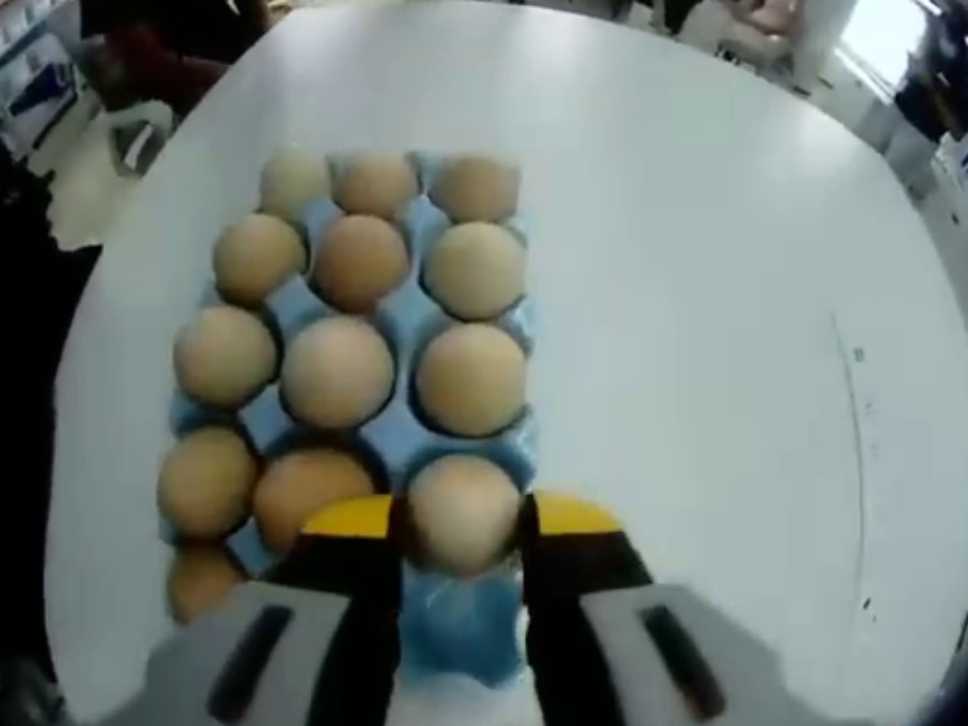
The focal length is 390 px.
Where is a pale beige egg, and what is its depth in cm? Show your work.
Location: (361, 256)
Endpoints: (322, 293), (395, 228)
Apparent size = √((395 − 322)² + (293 − 228)²) = 98 px
Physical size ≈ 3.8 cm
Distance = focal length × physical size ÷ apparent size = 390 × 3.8 ÷ 98 = 15.1 cm
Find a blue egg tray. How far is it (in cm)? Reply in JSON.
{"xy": [445, 636], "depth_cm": 9.8}
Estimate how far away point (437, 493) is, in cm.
9.9
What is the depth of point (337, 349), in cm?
12.0
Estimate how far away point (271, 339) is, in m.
0.137
